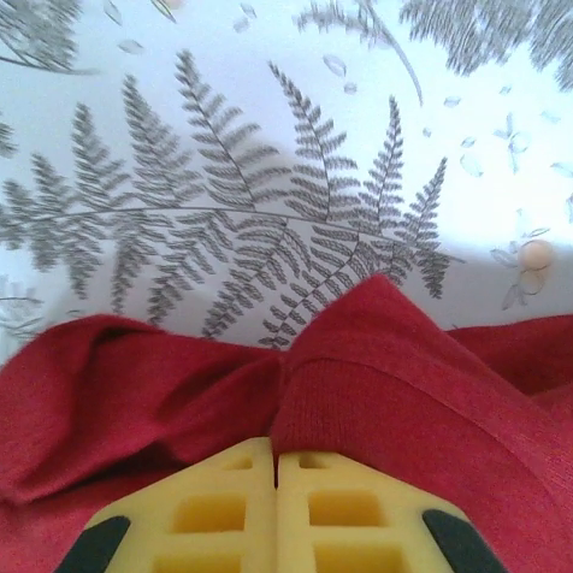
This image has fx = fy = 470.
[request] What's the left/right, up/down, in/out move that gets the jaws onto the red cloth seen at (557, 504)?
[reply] Right by 6.5 cm, down by 1.9 cm, forward by 0.5 cm.
